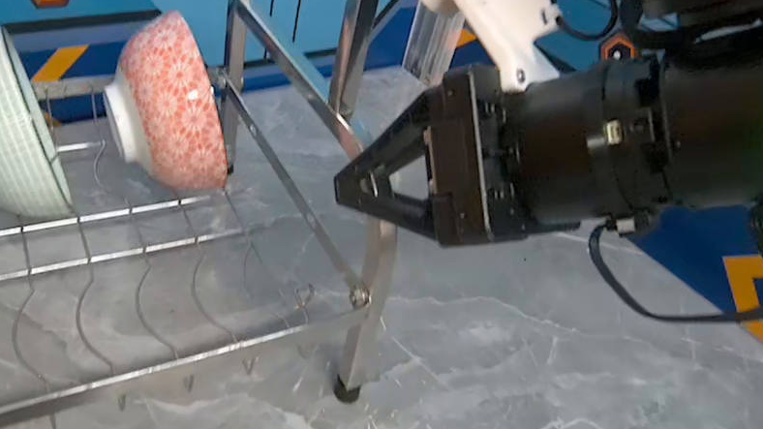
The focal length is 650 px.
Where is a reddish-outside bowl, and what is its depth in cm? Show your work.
Position in the image: (164, 67)
Opposite edges: (139, 116), (213, 94)
Span in the image = √((213 − 139)² + (116 − 94)²) = 77 px
Real span ≈ 4.7 cm
Distance = focal length × real span ÷ span in the image = 650 × 4.7 ÷ 77 = 39.7 cm
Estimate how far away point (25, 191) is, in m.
0.372
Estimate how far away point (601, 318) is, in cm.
50.6
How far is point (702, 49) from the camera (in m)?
0.222
